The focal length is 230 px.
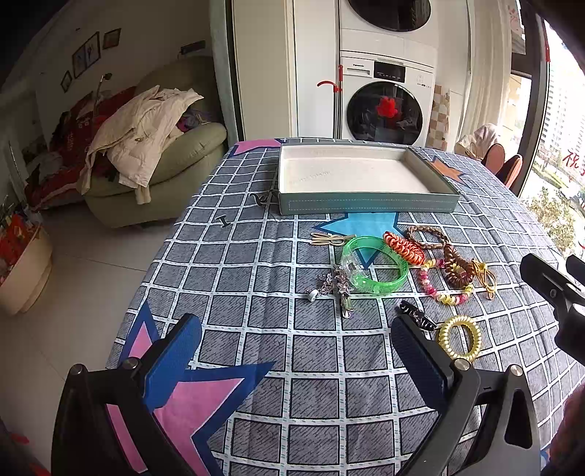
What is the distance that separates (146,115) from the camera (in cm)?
78.5

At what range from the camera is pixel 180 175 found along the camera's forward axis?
2.993 feet

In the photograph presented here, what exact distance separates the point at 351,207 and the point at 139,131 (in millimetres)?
1072

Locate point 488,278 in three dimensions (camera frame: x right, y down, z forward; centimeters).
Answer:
(25.1, 3.6, 21.2)

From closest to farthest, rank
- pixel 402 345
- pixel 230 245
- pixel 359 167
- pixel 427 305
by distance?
pixel 402 345 < pixel 427 305 < pixel 230 245 < pixel 359 167

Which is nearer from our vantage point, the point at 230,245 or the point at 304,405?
the point at 304,405

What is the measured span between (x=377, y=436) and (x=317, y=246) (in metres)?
0.209

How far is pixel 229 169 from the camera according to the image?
1.451ft

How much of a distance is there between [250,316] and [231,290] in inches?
1.54

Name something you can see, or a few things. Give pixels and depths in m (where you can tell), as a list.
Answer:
- silver charm chain (334, 285)
- green bangle (374, 264)
- sofa (164, 172): 0.875 m
- pale hairpin (330, 238): 0.271 m
- small black clip (416, 313): 0.180 m

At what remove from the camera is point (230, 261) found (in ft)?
0.845

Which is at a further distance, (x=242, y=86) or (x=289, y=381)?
(x=242, y=86)

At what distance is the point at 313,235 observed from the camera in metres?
0.278

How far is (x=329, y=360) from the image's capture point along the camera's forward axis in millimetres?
170

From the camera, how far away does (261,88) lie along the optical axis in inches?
35.46

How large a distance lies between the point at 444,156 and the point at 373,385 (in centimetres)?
63.2

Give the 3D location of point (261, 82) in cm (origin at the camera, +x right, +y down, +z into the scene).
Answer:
(-16.6, -82.7, 87.7)

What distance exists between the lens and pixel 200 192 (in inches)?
14.83
